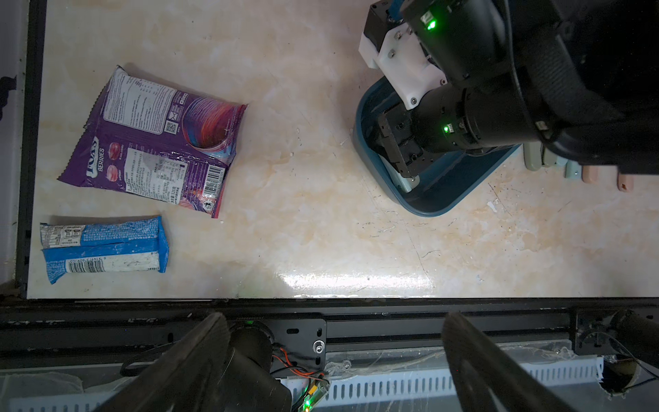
Operator: Find the gripper-frame vertical offset from the pointing axis to the purple snack bag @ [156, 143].
Options: 2.6 centimetres down | 2.6 centimetres up
Robot: 2.6 centimetres up
Operator: In this picture, the blue packet is left of the gripper or right?
Options: right | left
Robot: left
Operator: The pale knife within 39 centimetres of the fingers' ends?
Options: Yes | No
Robot: Yes
